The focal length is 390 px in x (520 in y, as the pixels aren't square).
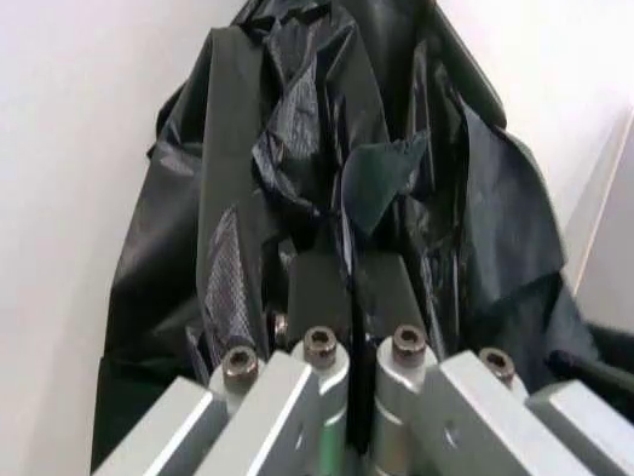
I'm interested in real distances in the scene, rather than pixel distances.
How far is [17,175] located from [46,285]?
6.4 centimetres

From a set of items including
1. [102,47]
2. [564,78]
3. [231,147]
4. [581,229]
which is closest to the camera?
[231,147]

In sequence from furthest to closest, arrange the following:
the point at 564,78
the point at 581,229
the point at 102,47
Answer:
the point at 581,229, the point at 564,78, the point at 102,47

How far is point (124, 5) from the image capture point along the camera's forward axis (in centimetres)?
23.8

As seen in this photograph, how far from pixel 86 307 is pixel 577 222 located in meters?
0.650

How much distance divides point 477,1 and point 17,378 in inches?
17.84

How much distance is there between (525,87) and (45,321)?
490mm

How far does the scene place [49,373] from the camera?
0.297 metres

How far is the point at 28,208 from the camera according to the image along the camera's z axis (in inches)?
9.91

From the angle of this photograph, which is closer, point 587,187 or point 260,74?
point 260,74

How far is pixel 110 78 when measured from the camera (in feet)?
0.815

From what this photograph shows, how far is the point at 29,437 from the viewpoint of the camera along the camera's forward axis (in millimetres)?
308

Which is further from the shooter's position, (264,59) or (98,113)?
(98,113)

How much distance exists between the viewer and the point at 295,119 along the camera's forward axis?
0.501 feet

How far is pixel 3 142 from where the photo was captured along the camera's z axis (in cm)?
23.3

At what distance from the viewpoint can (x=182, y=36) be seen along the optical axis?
26.0 centimetres

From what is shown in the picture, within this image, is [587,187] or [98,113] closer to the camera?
[98,113]

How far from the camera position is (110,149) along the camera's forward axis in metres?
0.263

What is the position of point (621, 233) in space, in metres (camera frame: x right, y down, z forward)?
(0.457, -0.005, 0.596)

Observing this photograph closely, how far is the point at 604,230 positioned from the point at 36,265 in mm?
734

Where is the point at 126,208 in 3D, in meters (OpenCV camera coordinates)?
(-0.139, -0.016, 0.282)

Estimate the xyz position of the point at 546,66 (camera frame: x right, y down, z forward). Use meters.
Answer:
(0.256, -0.144, 0.442)

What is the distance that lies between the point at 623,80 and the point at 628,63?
0.64 inches
